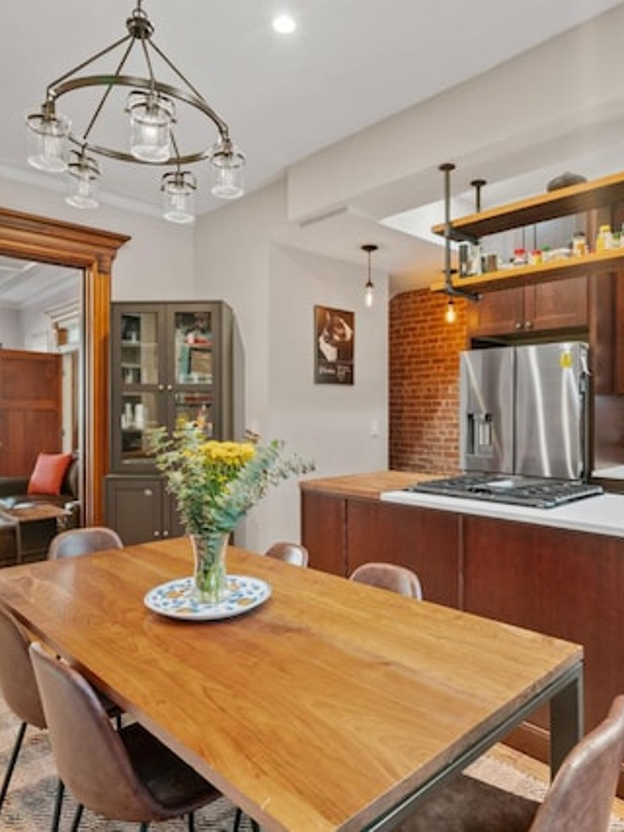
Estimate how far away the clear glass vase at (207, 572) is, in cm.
154.9
